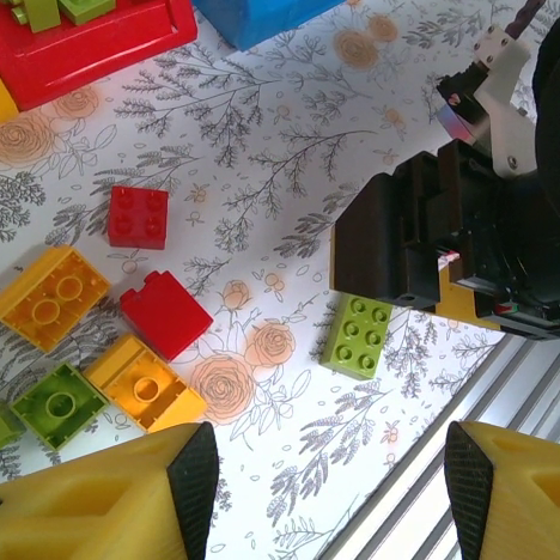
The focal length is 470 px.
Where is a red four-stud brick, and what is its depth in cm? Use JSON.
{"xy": [137, 215], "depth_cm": 26.9}
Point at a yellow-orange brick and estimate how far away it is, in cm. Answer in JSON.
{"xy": [48, 297], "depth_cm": 23.4}
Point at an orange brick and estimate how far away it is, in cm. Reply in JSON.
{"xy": [145, 383], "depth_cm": 24.8}
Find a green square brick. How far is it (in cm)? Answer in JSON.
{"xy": [59, 405], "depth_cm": 23.1}
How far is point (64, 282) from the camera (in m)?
0.239
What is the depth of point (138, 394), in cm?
24.5
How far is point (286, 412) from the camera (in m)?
0.288
